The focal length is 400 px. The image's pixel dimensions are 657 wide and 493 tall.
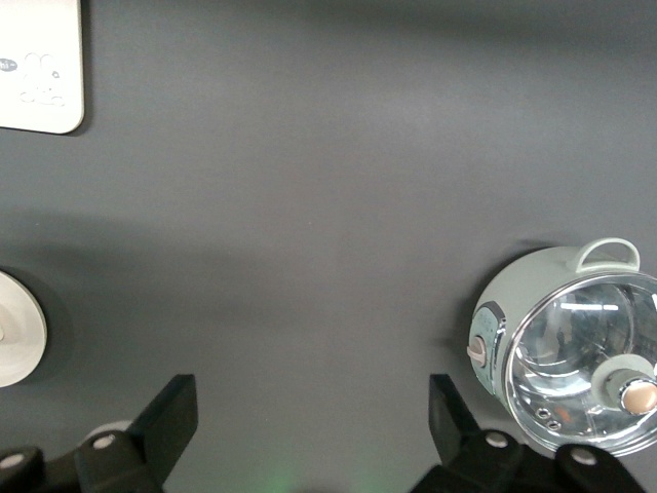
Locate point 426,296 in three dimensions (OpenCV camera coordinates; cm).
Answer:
(14.1, 7.1, 58.9)

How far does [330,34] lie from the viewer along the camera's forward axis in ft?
1.658

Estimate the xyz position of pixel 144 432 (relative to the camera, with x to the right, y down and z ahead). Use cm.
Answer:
(-5.4, 5.4, 11.5)

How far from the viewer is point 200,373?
623mm

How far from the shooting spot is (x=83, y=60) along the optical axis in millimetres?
515

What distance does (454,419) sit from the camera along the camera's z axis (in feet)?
0.381

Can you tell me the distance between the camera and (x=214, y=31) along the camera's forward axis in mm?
506

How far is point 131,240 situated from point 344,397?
0.402 m

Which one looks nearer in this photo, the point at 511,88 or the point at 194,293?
the point at 511,88

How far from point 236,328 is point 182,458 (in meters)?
0.261

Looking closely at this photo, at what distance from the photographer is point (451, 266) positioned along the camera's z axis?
0.578 meters

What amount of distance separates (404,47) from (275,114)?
18.8 centimetres

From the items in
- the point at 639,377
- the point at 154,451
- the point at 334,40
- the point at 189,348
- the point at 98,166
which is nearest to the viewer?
the point at 154,451

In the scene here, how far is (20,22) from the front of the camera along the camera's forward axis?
504 mm

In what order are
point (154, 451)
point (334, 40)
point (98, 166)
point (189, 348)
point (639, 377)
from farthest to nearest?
1. point (189, 348)
2. point (98, 166)
3. point (334, 40)
4. point (639, 377)
5. point (154, 451)

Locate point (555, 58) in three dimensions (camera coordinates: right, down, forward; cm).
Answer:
(29.1, -24.6, 50.9)

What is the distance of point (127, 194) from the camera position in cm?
55.6

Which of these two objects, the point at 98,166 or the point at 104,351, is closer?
the point at 98,166

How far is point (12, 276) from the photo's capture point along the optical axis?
58.7 cm

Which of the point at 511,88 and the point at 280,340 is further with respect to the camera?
the point at 280,340

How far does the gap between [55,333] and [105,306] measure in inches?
3.74

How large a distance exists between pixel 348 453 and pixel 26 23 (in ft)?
2.526

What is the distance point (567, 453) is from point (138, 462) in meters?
0.108
